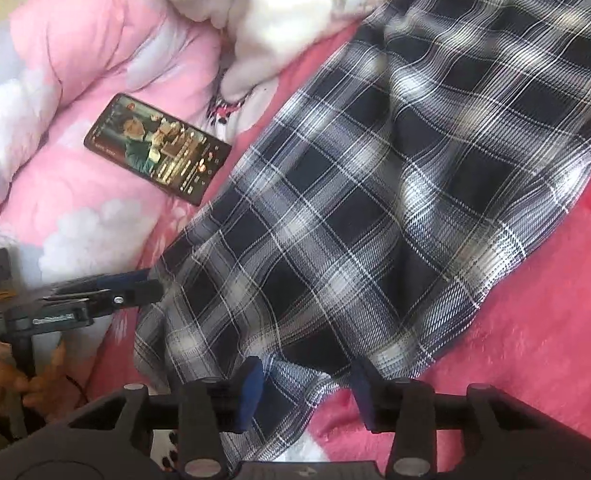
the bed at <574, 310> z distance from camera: 12 centimetres
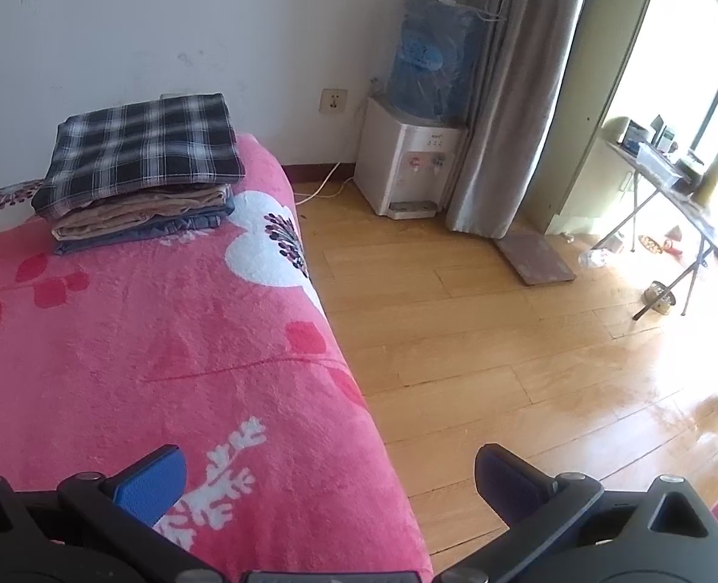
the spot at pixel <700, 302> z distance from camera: 174 centimetres
